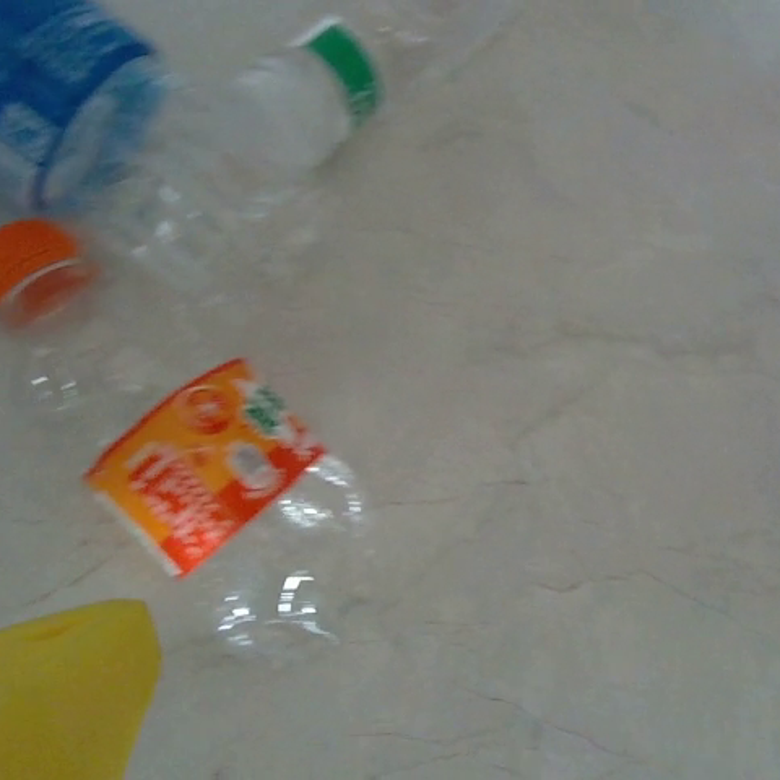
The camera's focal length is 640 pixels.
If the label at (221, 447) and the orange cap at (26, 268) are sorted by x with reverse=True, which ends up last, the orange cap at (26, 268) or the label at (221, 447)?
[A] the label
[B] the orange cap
B
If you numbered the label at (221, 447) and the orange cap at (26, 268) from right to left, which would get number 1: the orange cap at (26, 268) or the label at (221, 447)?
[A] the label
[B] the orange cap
A
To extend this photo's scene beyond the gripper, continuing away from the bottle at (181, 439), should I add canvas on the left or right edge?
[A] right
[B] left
A
